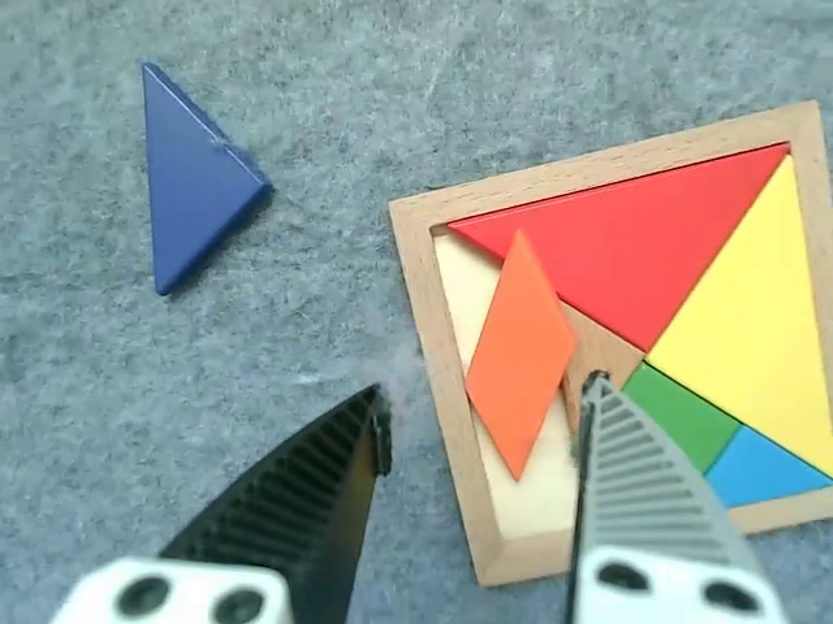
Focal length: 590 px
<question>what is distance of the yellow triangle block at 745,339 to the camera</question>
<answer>6.5 inches.</answer>
